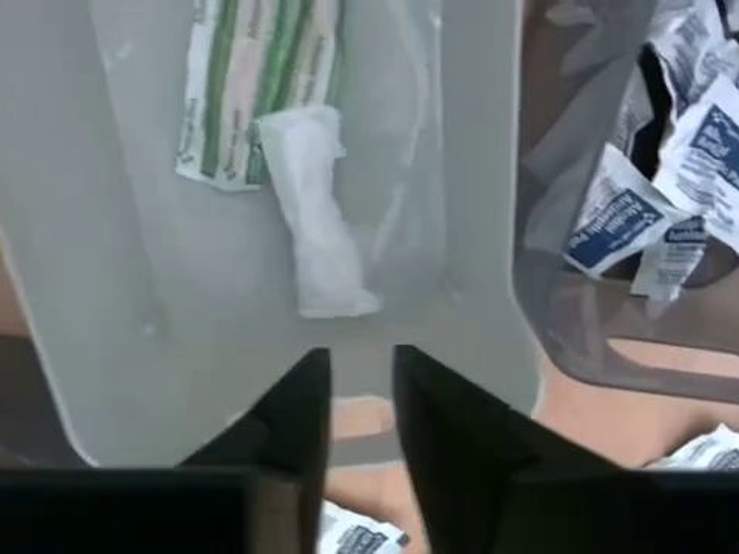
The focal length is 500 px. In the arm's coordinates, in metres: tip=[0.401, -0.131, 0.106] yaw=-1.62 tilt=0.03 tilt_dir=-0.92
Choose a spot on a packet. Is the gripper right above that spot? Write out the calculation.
Packet: at (728, 160)
Spot straight below the gripper: (330, 242)
Offset right in the image ≈ 0.149 m
Offset up in the image ≈ 0.035 m
Image right, in the arm's axes = (cos(yaw), sin(yaw)) = (cos(-1.62), sin(-1.62)) = (-0.049, -0.999)
Image up, in the arm's axes = (-sin(yaw), cos(yaw)) = (0.999, -0.049)
Move = offset right × image right + offset up × image up = 0.149 × (-0.049, -0.999) + 0.035 × (0.999, -0.049) = (0.028, -0.151) m
Target = tip + move = (0.401, -0.131) + (0.028, -0.151) = (0.429, -0.282) m
Length of the move = √(0.028² + (-0.151)²) = 0.154 m
Lined up (within 0.02 m)? 0.154 ≥ 0.02, so no
